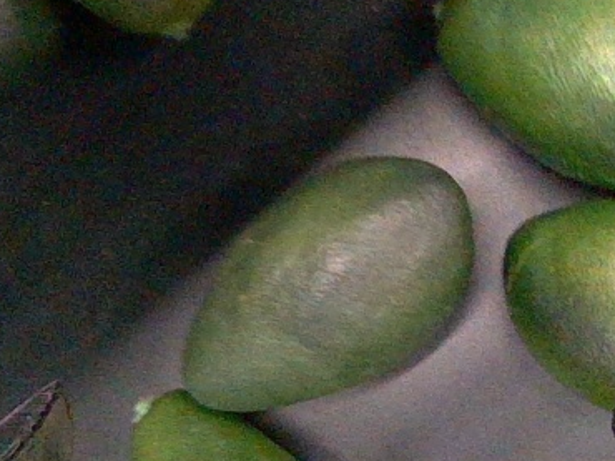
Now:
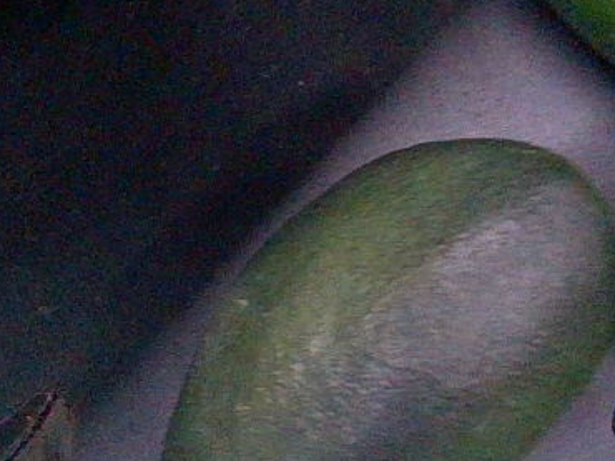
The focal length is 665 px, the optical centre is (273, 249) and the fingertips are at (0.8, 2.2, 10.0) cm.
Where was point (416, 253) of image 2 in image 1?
[350, 214]
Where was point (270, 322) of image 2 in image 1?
[263, 248]
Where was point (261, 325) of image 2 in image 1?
[258, 251]
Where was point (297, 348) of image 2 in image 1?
[279, 263]
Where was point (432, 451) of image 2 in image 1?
[349, 328]
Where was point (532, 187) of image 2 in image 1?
[421, 184]
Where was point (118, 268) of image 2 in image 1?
[163, 228]
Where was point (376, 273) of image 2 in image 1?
[326, 223]
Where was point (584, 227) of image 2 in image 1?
[448, 209]
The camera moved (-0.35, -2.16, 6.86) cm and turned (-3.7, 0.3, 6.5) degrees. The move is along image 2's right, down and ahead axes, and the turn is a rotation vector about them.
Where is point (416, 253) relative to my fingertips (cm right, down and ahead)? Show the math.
Match in image 1: (350, 214)
Lens distortion: small
Corrected for the turn = (350, 214) rotated by (3.7, -0.3, -6.5) degrees = (340, 162)
Parallax in y = 162 - 253 = -91 px
Pixels from centre = 162 - 249 = -87 px
Depth = (focal length * move down - pixels from centre * move ahead) / parallax = (665 * (-2.16) - (-87) * 6.86) / (-91) = (-1436.4 - (-596.82)) / (-91) = -839.58 / (-91) = 9.2 cm
Right of the camera = (x - centre x) * depth / focal length = (416 - 273) * 9.2 / 665 = 2.0 cm
Down from the camera = (y - centre y) * depth / focal length = (253 - 249) * 9.2 / 665 = 0.1 cm
From the fingertips = (right, down, depth) - fingertips = (2.0, 0.1, 9.2) - (0.8, 2.2, 10.0) = (1.2, -2.1, -0.8) cm
Between the fingers? no
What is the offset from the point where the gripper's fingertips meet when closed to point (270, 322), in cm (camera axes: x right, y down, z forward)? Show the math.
Match in image 1: (263, 248)
Lens distortion: small
Corrected for the turn = (263, 248) rotated by (3.7, -0.3, -6.5) degrees = (257, 206)
Parallax in y = 206 - 322 = -116 px
Pixels from centre = 206 - 249 = -43 px
Depth = (focal length * move down - pixels from centre * move ahead) / parallax = (665 * (-2.16) - (-43) * 6.86) / (-116) = (-1436.4 - (-294.98)) / (-116) = -1141.42 / (-116) = 9.8 cm
Right of the camera = (x - centre x) * depth / focal length = (270 - 273) * 9.8 / 665 = 0.0 cm
Down from the camera = (y - centre y) * depth / focal length = (322 - 249) * 9.8 / 665 = 1.1 cm
From the fingertips = (right, down, depth) - fingertips = (0.0, 1.1, 9.8) - (0.8, 2.2, 10.0) = (-0.8, -1.1, -0.2) cm
Between the fingers? maybe
